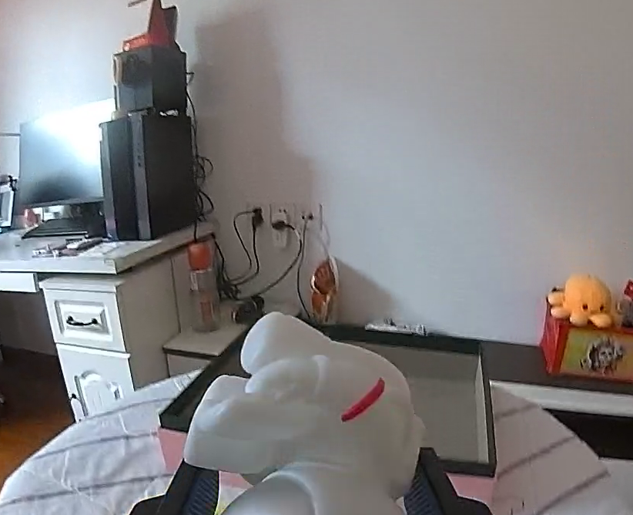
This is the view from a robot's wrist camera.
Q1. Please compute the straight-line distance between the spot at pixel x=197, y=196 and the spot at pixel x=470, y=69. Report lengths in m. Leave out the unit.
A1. 0.94

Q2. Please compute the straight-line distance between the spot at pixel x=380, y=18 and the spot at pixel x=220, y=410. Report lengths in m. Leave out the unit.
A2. 1.46

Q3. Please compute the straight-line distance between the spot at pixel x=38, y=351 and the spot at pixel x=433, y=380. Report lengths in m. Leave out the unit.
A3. 2.19

